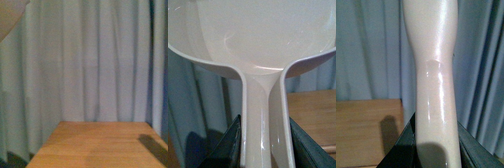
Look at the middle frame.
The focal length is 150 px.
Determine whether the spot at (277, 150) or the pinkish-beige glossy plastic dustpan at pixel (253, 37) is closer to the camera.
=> the spot at (277, 150)
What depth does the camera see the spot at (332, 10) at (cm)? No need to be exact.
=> approx. 18 cm
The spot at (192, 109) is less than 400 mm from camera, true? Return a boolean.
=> false
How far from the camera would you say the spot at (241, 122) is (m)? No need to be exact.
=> approx. 0.08 m
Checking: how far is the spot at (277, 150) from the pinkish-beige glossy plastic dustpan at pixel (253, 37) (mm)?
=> approx. 137 mm
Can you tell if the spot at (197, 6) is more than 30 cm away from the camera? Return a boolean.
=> false
